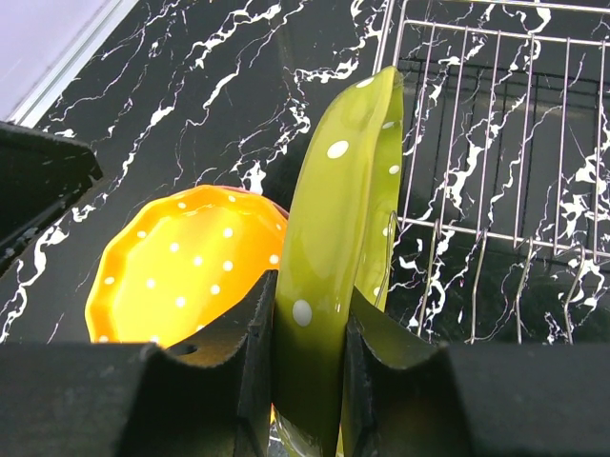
> For the green plate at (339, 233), what's the left/right correction for the gripper? In inches, please. Count left as positive.
-0.4
